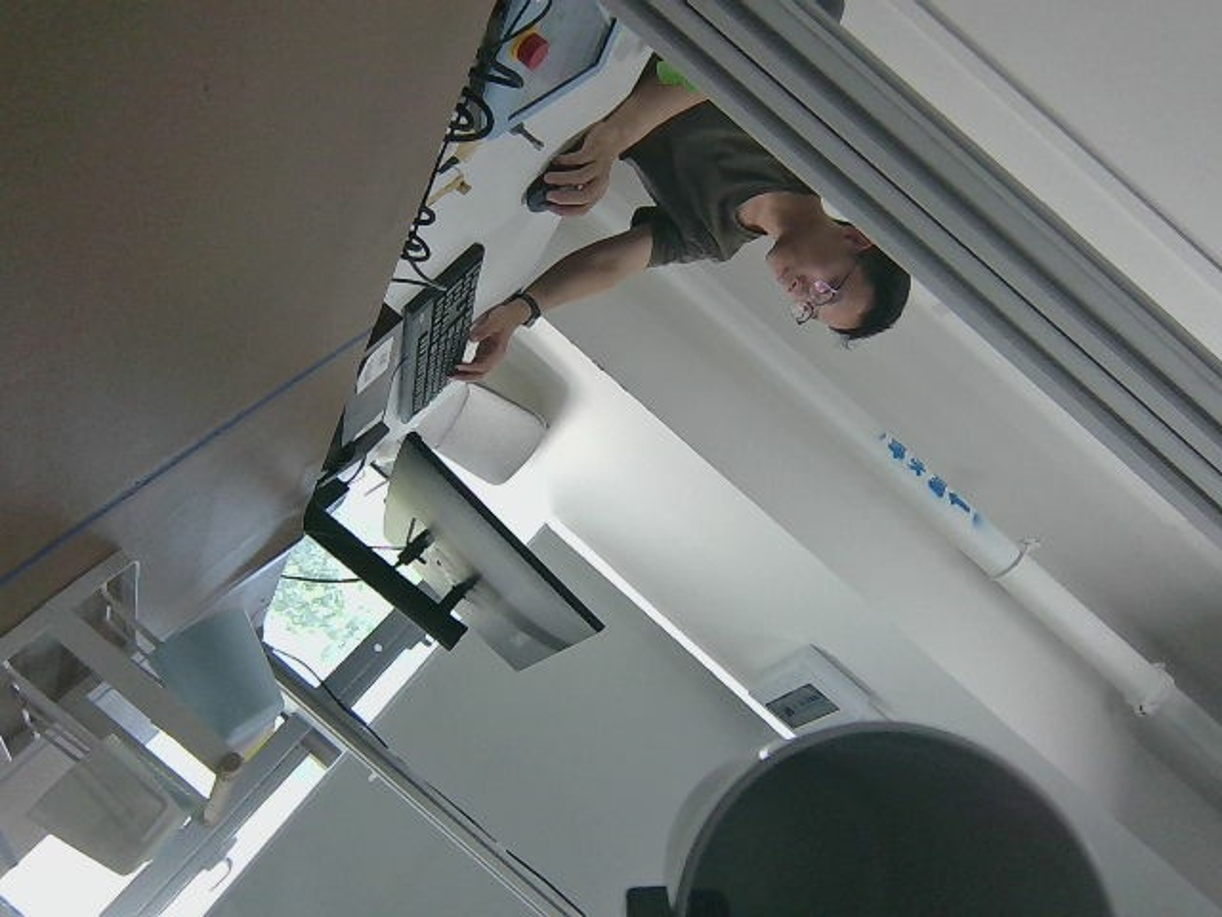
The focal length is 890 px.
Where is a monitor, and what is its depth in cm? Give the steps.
Pixel: (527, 616)
Edges: (391, 478), (558, 649)
Span in the image = sqrt((558 - 391)^2 + (649 - 478)^2) = 239 px
Actual span ≈ 30.6 cm
Depth = focal length * actual span / span in the image = 890 * 30.6 / 239 = 113.9 cm
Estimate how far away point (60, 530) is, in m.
0.55
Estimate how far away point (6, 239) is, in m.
0.34
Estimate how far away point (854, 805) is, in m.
0.22
